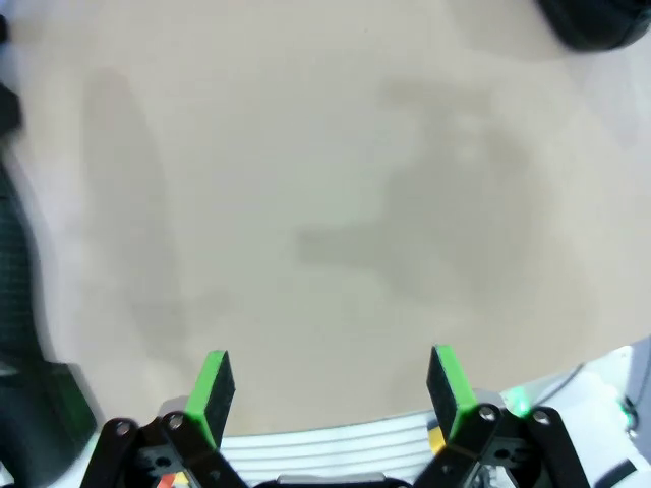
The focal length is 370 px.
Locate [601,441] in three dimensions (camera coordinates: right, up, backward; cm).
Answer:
(34.2, -23.6, -31.8)

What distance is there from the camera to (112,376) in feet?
1.205

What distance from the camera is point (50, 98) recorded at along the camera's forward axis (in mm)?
278

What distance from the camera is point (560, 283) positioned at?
276 mm

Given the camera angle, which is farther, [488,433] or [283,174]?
[283,174]

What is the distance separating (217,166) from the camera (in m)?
0.282

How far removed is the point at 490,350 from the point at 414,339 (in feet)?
0.241

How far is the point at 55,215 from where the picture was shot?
0.315 metres

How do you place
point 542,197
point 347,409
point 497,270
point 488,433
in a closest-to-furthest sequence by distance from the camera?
point 488,433, point 542,197, point 497,270, point 347,409

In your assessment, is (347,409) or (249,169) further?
(347,409)

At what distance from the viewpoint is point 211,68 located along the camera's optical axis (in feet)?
0.848

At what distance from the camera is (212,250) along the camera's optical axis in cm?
30.4

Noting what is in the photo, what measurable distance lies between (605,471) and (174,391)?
1.639ft

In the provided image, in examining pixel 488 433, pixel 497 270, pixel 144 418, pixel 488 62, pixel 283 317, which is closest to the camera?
pixel 488 433

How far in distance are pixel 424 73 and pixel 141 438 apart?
27.3 centimetres

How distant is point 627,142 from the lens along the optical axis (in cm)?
23.2

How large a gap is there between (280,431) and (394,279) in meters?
0.207

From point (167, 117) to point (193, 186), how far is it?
0.210 ft

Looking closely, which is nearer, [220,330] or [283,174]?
[283,174]

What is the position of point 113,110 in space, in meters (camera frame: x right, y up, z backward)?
(-0.191, 0.127, -0.276)

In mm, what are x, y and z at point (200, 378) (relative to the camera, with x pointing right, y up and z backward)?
(-42, -42, -113)

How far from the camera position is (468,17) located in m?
0.225

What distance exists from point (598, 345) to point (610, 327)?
0.070ft
